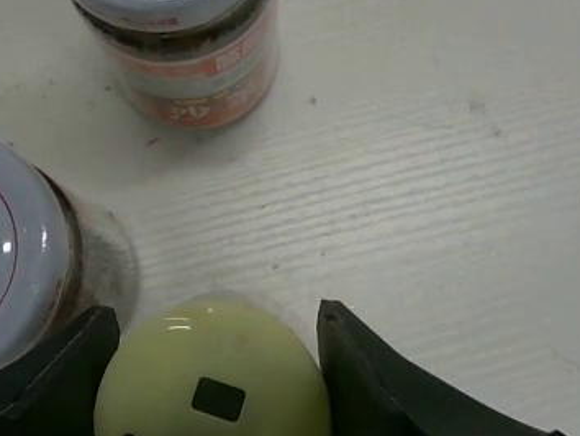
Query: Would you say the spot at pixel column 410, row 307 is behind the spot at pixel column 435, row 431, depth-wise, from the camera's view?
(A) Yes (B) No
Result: A
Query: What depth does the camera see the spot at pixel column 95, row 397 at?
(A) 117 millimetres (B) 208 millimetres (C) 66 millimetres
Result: A
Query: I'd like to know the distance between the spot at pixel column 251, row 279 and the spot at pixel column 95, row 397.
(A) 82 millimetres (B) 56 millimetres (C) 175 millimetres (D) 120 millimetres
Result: D
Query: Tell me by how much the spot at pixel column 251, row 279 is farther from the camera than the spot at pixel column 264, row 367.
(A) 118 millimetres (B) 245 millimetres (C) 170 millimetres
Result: A
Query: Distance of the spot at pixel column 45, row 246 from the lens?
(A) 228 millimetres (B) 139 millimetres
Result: B
